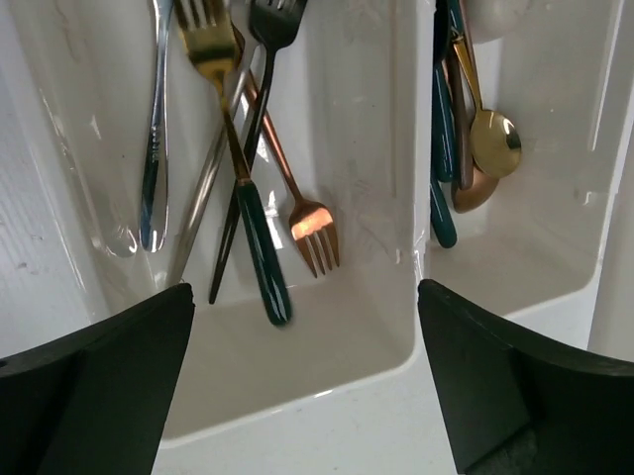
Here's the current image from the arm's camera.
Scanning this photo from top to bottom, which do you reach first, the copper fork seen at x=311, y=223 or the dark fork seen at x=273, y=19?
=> The dark fork.
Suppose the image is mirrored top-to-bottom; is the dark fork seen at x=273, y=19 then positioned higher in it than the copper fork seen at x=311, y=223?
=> No.
